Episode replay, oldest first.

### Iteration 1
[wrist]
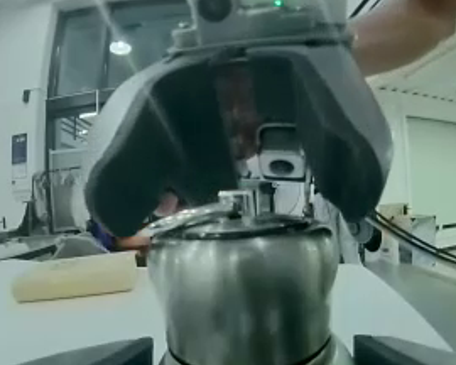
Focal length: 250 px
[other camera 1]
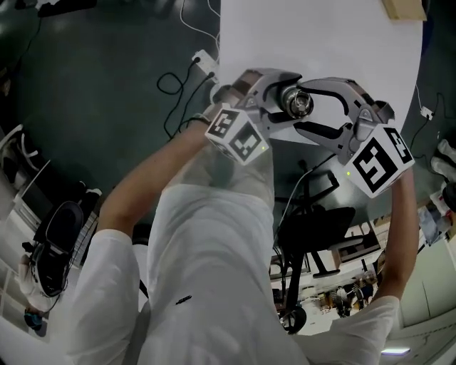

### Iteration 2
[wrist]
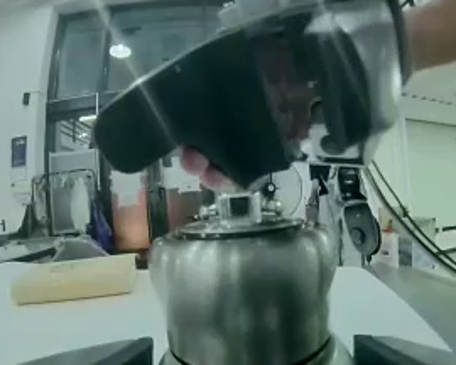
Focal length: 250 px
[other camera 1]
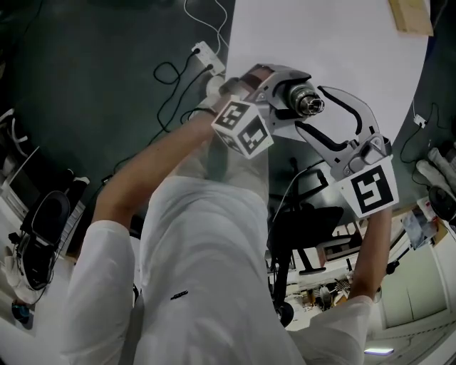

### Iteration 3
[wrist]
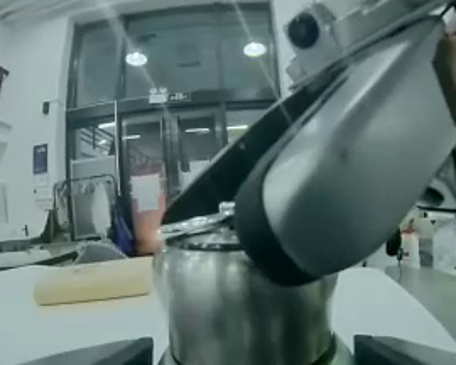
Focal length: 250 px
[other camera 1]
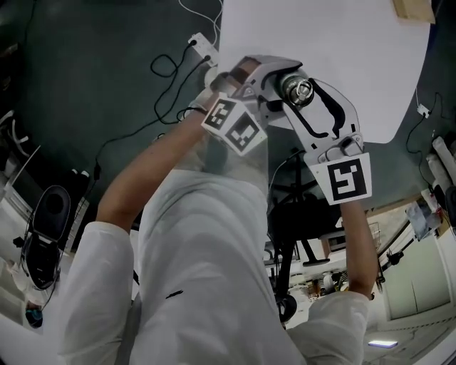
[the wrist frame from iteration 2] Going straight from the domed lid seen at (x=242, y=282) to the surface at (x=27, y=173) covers 14 feet.
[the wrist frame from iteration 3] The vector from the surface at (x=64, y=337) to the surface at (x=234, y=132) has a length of 12 feet.
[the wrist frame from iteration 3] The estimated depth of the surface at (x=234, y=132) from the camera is 12 feet.
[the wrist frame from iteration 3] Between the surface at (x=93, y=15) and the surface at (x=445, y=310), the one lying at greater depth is the surface at (x=93, y=15).
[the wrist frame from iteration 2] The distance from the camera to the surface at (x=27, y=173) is 10 feet.
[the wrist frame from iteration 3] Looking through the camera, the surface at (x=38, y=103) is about 11 feet away.
